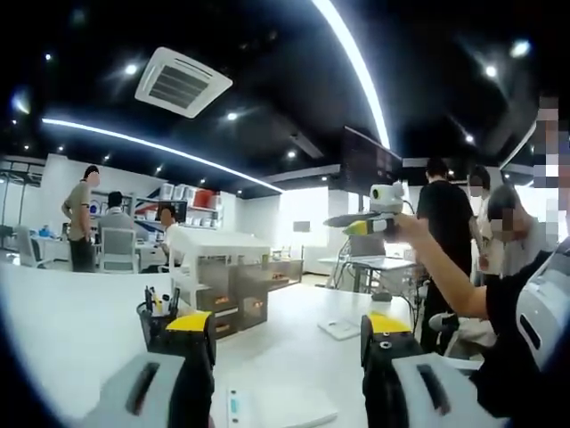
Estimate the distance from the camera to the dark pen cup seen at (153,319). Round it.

around 0.24 m

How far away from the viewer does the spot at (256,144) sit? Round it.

around 3.58 m

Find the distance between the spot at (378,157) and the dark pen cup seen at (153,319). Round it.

around 1.21 m

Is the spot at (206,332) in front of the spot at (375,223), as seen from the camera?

yes

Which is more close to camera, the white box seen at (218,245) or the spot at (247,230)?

the white box seen at (218,245)

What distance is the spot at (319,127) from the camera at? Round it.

around 2.91 m

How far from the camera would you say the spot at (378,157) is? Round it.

around 0.97 m

